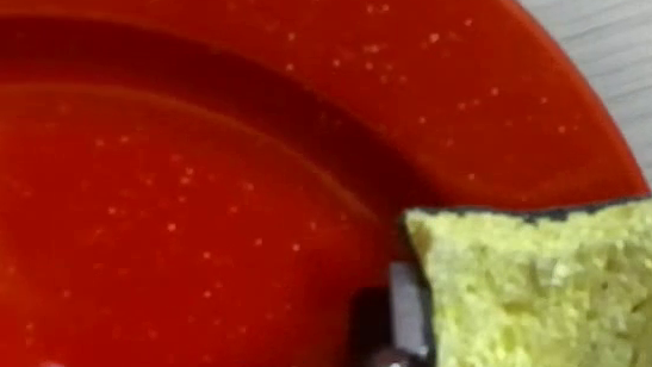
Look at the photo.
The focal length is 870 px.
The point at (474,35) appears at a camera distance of 6 inches.
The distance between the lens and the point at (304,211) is 7 inches.
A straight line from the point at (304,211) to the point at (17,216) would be 2 inches long.
